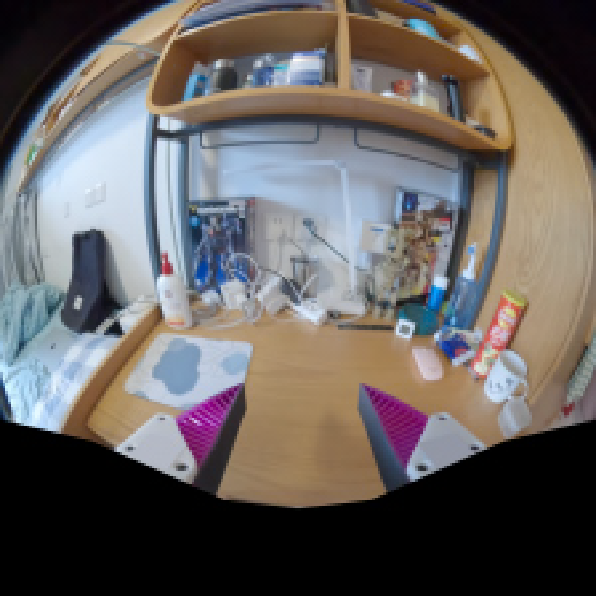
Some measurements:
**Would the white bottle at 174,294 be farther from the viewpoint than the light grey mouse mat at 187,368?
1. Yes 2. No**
1

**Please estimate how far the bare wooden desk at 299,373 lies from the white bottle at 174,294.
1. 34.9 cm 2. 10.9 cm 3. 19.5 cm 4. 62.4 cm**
1

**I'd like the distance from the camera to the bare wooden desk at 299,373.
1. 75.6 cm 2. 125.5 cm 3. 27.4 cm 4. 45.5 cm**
4

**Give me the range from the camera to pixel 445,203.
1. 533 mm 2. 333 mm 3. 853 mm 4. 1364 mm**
1

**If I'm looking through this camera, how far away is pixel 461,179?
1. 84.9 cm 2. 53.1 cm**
2

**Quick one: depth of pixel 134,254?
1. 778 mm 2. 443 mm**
1

